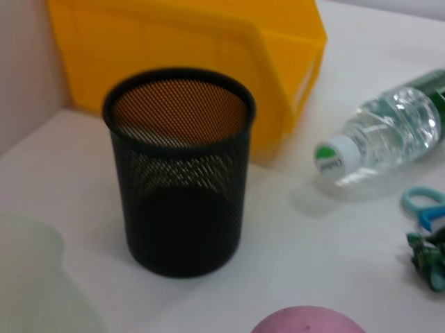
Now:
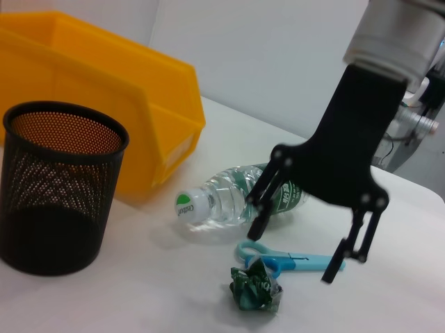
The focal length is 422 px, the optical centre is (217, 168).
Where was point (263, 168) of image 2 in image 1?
[417, 87]
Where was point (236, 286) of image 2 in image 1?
[423, 263]
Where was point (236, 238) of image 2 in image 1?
[396, 183]
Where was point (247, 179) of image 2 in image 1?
[401, 108]
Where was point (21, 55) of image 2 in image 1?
[100, 10]
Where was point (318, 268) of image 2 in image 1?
out of view
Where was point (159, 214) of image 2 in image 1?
[294, 169]
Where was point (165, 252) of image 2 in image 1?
[315, 220]
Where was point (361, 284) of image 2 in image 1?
out of view
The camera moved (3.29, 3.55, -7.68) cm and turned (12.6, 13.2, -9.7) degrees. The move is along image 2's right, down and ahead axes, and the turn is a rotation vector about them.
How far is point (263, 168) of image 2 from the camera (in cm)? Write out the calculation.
In image 1: (417, 87)
Lens distortion: small
With the camera's turn undone = (417, 87) rotated by (-12.6, -13.2, 9.7) degrees = (309, 207)
Parallax in x = 309 - 263 = 46 px
Pixels from centre = 309 - 217 = 92 px
Depth = (focal length · move right - pixels from centre · move ahead) / parallax = (422 · 3.29 - 92 · (-7.68)) / 46 = (1388.38 - (-706.56)) / 46 = 2094.94 / 46 = 45.5 cm
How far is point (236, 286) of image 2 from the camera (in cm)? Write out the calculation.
In image 1: (423, 263)
Lens distortion: small
With the camera's turn undone = (423, 263) rotated by (-12.6, -13.2, 9.7) degrees = (299, 382)
Parallax in y = 382 - 286 = 96 px
Pixels from centre = 382 - 168 = 214 px
Depth = (focal length · move down - pixels from centre · move ahead) / parallax = (422 · 3.55 - 214 · (-7.68)) / 96 = (1498.1 - (-1643.52)) / 96 = 3141.62 / 96 = 32.7 cm
